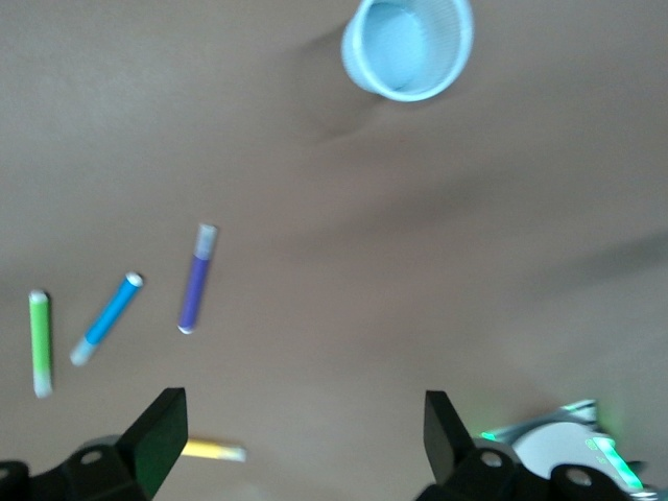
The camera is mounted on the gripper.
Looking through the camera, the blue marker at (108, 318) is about 451 mm away.
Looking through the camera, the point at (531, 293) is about 523 mm away.
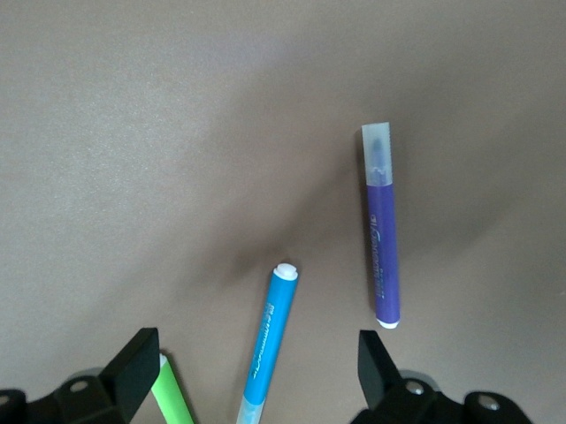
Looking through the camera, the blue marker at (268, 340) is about 219 mm away.
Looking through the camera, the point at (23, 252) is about 200 mm away.
